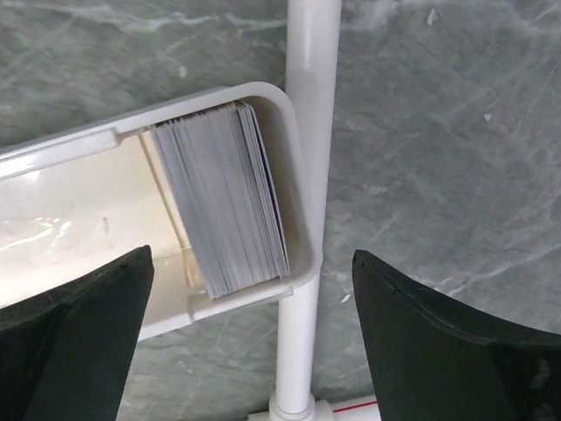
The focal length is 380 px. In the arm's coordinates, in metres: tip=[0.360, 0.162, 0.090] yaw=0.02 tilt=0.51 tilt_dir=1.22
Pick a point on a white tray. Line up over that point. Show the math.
White tray: pixel (16, 218)
Spot straight below the gripper: (241, 230)
Offset right in the picture ≈ -0.114 m
Offset up in the picture ≈ -0.007 m, ignoring height (the point only appears above the landing spot because of the viewpoint)
Picture right, in the arm's axes = (cos(yaw), sin(yaw)) = (cos(0.02), sin(0.02)) = (1.000, 0.020)
Picture up, in the arm's axes = (-sin(yaw), cos(yaw)) = (-0.020, 1.000)
Move = offset right · picture right + offset up · picture up = -0.114 · (1.000, 0.020) + (-0.007) · (-0.020, 1.000) = (-0.114, -0.009) m
New position = tip + move = (0.360, 0.162) + (-0.114, -0.009) = (0.246, 0.153) m
Length of the move = √((-0.114)² + (-0.009)²) = 0.114 m
Lined up to begin with (within 0.02 m)? 0.114 ≥ 0.02, so no
